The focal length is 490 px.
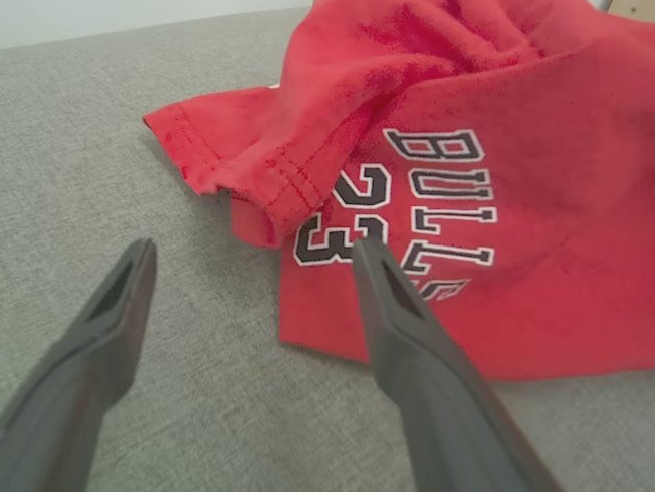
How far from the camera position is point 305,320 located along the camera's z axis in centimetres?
15.7

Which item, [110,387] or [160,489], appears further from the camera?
[160,489]

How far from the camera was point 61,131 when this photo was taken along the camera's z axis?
0.695 feet

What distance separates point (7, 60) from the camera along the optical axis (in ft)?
0.873

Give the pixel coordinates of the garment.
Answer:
(611,188)

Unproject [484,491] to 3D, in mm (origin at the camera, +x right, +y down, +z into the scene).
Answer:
(20, 31, 65)

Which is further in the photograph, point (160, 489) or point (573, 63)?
point (573, 63)

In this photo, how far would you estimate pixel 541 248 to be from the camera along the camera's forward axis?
0.161m

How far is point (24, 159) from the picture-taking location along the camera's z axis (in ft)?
0.622

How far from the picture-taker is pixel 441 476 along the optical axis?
0.230 ft

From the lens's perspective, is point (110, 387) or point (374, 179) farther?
point (374, 179)

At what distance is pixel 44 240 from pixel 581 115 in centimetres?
18.0

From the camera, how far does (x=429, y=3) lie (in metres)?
0.188

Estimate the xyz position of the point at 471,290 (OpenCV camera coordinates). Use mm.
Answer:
(46, 14, 166)

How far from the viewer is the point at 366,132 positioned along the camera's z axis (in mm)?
169

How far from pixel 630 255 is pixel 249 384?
131 mm

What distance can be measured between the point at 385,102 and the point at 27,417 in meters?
0.144

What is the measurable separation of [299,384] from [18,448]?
3.90 inches
